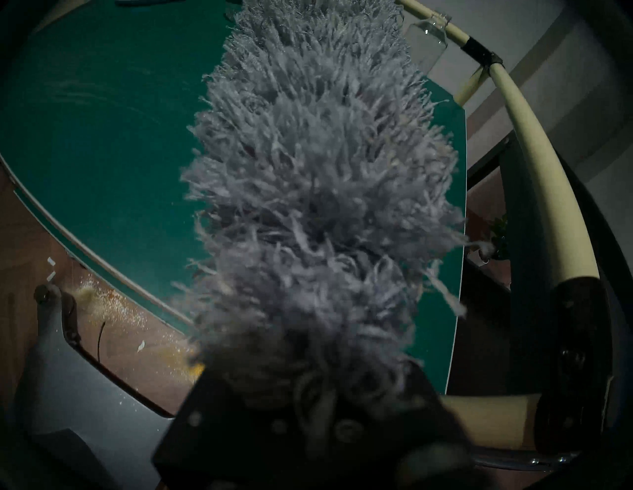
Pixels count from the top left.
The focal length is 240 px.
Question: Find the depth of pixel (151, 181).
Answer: Around 0.159 m

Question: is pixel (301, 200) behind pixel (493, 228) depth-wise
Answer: No

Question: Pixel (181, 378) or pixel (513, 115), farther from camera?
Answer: Pixel (181, 378)

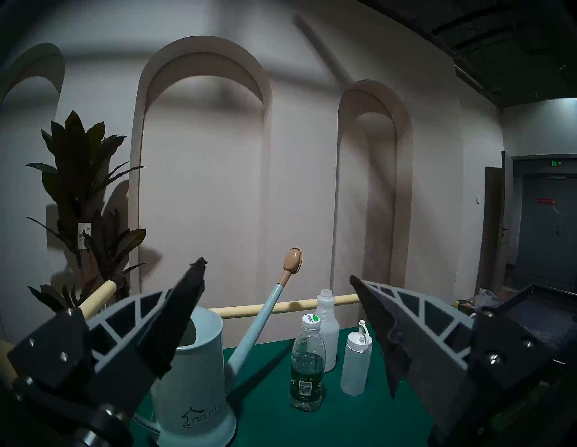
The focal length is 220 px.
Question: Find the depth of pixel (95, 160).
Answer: Around 0.870 m

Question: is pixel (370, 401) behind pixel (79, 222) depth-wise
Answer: No

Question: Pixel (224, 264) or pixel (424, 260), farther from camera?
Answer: Pixel (424, 260)

